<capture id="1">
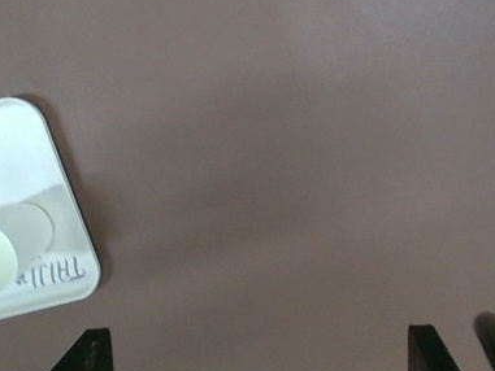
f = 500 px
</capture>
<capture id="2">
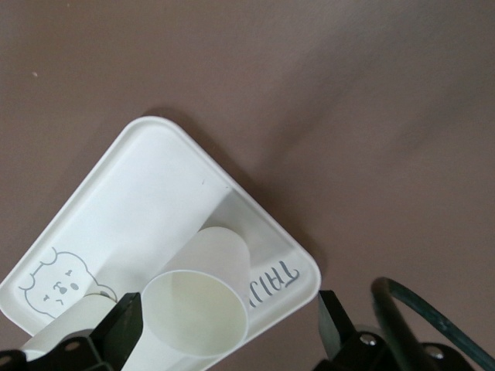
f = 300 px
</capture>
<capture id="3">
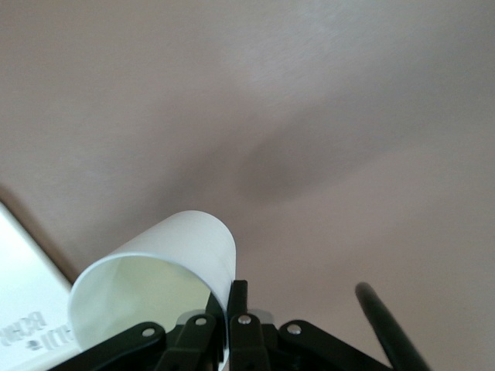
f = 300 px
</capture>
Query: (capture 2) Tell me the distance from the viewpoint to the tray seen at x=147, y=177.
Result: It's roughly 0.264 m from the lens.
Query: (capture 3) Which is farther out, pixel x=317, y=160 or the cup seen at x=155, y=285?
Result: Pixel x=317, y=160 is more distant.
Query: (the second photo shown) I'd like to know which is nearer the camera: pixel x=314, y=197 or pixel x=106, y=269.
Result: It's pixel x=314, y=197.
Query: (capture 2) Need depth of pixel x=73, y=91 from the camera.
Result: Somewhere near 0.252 m.
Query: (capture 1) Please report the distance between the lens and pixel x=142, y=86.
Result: 0.495 m, roughly.
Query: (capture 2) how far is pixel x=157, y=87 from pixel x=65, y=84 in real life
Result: About 0.082 m.
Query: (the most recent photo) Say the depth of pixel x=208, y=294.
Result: 0.195 m, roughly.
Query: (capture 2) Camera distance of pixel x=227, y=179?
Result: 0.253 m, roughly.
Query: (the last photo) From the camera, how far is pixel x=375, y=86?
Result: 0.259 m, roughly.
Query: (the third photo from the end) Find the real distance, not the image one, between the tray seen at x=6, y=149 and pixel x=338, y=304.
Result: Around 0.376 m.
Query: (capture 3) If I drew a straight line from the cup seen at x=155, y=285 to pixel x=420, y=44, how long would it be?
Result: I'd say 0.279 m.
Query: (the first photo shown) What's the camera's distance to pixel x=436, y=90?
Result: About 0.452 m.
